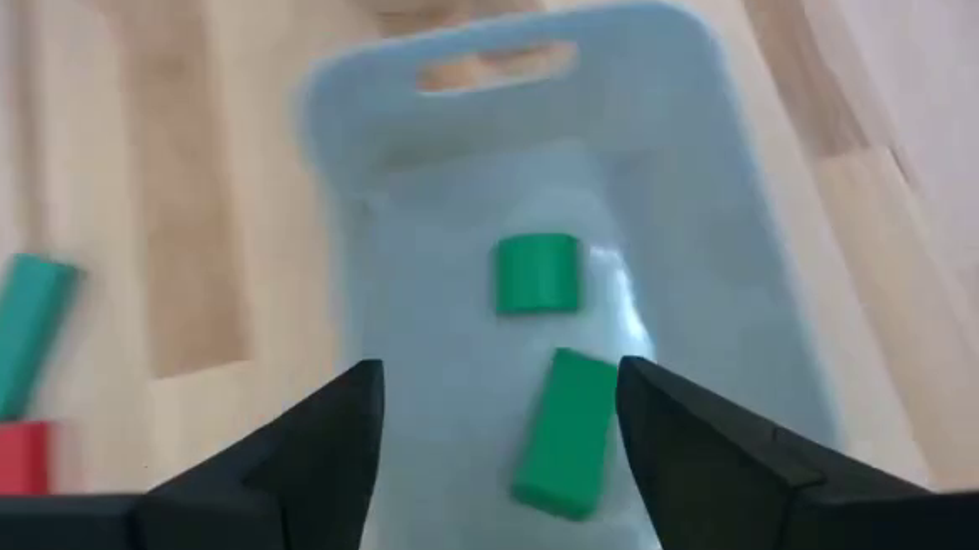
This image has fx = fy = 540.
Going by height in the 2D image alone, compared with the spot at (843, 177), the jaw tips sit lower.
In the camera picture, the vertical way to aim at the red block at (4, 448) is down.
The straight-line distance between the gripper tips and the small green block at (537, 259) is 4.3 in.
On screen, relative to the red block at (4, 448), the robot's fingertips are higher.
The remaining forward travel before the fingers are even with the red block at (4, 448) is 3.5 in.
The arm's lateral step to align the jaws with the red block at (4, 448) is 7.7 in to the left.
